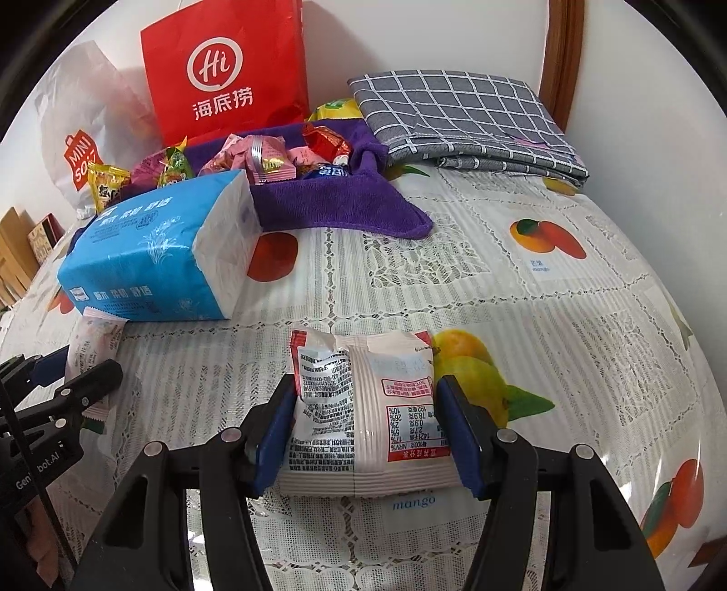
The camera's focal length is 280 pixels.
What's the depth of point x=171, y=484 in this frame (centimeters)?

5 centimeters

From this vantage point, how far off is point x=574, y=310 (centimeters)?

15 centimeters

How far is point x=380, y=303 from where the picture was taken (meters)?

0.16 meters

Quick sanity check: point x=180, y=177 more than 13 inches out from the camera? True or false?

False

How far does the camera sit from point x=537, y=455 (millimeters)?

63 millimeters

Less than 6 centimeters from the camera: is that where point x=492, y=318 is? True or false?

False

